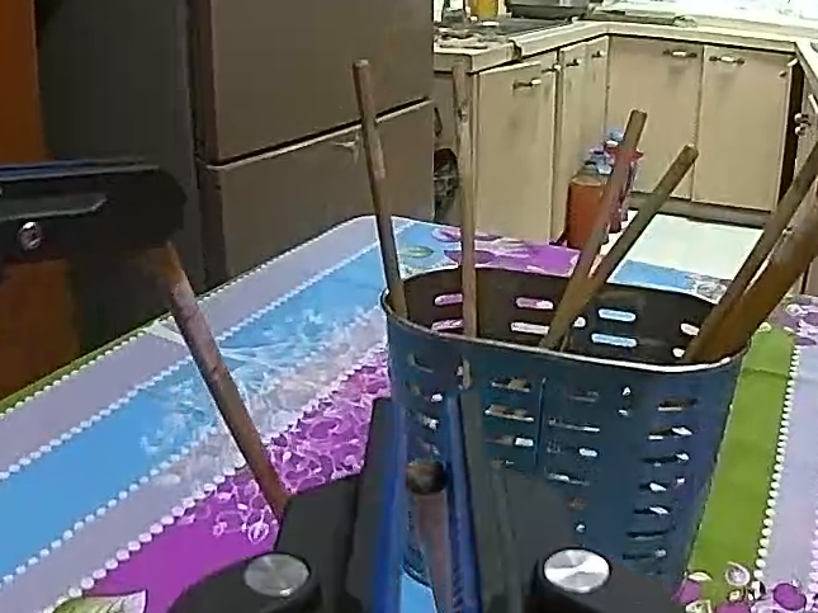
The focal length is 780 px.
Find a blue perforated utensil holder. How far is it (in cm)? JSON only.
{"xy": [609, 419], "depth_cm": 29.3}
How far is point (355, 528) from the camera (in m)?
0.09
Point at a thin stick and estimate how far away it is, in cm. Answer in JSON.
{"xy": [595, 287], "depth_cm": 32.4}
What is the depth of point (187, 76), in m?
0.96
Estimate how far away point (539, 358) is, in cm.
29.4
